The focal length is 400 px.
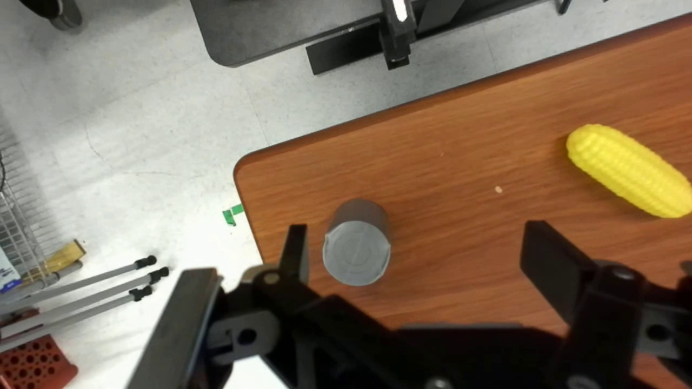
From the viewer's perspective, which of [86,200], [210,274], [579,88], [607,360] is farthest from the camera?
[86,200]

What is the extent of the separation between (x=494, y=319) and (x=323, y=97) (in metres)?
0.81

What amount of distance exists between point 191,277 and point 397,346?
2.51 inches

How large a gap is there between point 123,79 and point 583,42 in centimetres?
115.5

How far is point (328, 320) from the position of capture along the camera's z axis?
0.293 feet

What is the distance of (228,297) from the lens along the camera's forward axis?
114 millimetres

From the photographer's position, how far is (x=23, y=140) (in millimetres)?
1123

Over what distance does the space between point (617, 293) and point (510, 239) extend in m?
0.19

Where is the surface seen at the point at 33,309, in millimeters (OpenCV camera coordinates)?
(-929, 339, 1179)

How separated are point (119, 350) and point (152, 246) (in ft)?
1.17

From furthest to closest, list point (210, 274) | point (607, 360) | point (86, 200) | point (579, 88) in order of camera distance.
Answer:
point (86, 200), point (579, 88), point (210, 274), point (607, 360)

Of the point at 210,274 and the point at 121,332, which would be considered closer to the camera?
the point at 210,274

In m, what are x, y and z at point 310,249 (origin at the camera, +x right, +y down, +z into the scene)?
(-0.029, 0.043, 0.312)

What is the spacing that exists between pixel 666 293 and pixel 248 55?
1.052 ft

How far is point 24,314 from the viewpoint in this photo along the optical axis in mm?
1106

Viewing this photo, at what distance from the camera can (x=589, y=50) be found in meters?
0.27

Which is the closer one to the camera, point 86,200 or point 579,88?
point 579,88

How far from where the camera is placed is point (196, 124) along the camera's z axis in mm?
1064

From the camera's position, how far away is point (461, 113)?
27.9 centimetres

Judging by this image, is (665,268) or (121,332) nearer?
(665,268)

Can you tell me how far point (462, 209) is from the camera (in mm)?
293

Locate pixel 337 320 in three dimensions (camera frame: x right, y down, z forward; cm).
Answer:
(-0.2, 2.8, 9.0)

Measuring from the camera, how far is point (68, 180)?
1131mm
